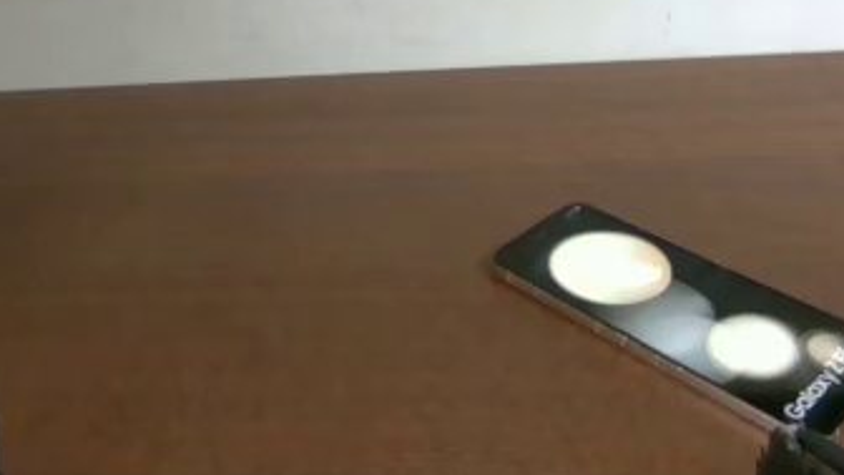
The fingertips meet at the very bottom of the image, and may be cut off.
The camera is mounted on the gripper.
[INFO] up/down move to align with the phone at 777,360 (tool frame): Down: 14.2 centimetres.
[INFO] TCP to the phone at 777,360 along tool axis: 19.6 centimetres.
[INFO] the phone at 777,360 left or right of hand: Right.
